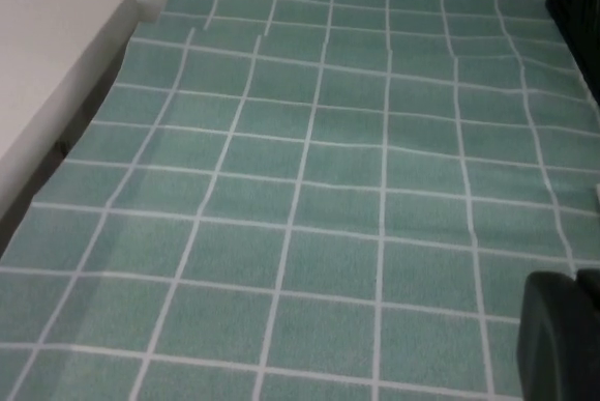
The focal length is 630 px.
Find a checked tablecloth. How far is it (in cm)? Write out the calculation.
Position in the image: (310, 173)
Endpoints: (47, 183), (594, 184)
Size in pixels = sqrt((594 - 47)^2 + (184 - 183)^2) = 547 px
Actual size: about 33.5 cm
Depth = focal length * actual size / size in pixels = 630 * 33.5 / 547 = 38.6 cm
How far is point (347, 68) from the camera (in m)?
0.487
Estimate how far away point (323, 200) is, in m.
0.377
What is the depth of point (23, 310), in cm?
30.5
